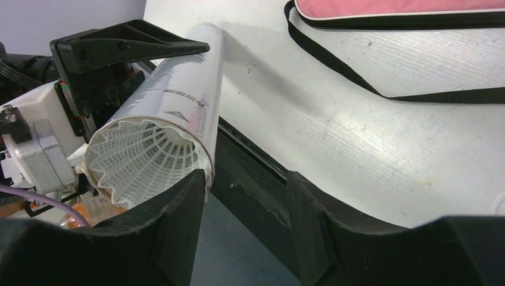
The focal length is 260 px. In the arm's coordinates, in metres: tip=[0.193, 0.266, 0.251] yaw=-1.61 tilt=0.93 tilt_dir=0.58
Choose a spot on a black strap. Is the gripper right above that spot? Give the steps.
Black strap: at (486, 95)
Going straight down, the gripper lands at: (363, 132)
Gap right in the image ~ 0.120 m
Gap up in the image ~ 0.049 m
Image right, in the arm's axes = (cos(yaw), sin(yaw)) = (cos(-1.61), sin(-1.61)) = (-0.039, -0.999)
Image up, in the arm's axes = (-sin(yaw), cos(yaw)) = (0.999, -0.039)
Move = gap right * image right + gap up * image up = 0.120 * (-0.039, -0.999) + 0.049 * (0.999, -0.039) = (0.044, -0.122) m
Target = tip + move = (0.193, 0.266) + (0.044, -0.122) = (0.237, 0.144) m
Distance to move = sqrt(0.044**2 + (-0.122)**2) = 0.130 m
Lined up (within 0.02 m)? 0.130 >= 0.02, so no
